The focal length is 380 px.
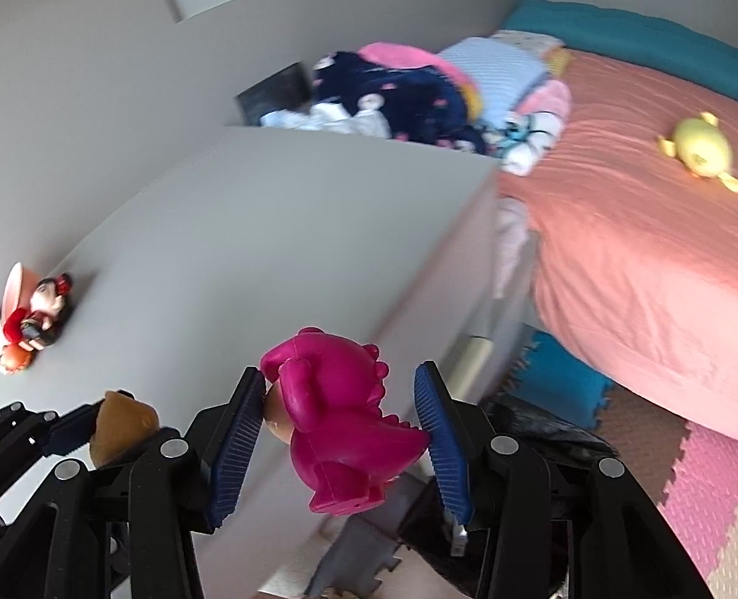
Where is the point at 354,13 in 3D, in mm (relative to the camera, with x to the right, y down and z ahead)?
(-21, -675, 705)

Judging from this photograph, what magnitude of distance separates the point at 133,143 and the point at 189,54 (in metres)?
0.180

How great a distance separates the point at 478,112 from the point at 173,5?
590mm

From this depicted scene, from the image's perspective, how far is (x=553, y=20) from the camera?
3.969ft

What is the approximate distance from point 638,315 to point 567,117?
0.559m

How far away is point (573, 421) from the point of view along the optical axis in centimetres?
85.3

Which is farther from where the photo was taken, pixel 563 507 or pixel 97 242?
pixel 97 242

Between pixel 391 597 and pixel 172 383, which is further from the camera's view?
pixel 391 597

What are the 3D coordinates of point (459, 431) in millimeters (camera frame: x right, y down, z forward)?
(22, 31, 84)

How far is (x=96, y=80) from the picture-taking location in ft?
1.239

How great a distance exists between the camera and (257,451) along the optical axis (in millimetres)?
215

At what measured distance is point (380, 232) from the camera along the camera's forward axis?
31.6 cm

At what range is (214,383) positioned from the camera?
25.3 cm

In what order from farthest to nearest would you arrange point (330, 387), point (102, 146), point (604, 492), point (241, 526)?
point (102, 146), point (241, 526), point (330, 387), point (604, 492)

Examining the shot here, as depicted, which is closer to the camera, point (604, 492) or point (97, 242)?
point (604, 492)

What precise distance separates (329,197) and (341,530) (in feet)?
2.633

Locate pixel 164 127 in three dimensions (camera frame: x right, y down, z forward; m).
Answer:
(-0.330, -0.281, 0.505)

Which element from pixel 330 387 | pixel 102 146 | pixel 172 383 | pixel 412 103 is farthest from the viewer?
pixel 412 103

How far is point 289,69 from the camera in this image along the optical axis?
64.2 centimetres

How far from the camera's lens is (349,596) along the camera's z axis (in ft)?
2.239

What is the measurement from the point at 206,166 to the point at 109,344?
0.309m

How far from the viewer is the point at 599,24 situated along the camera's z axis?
43.50 inches

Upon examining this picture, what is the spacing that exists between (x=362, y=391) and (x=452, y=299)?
27.3cm
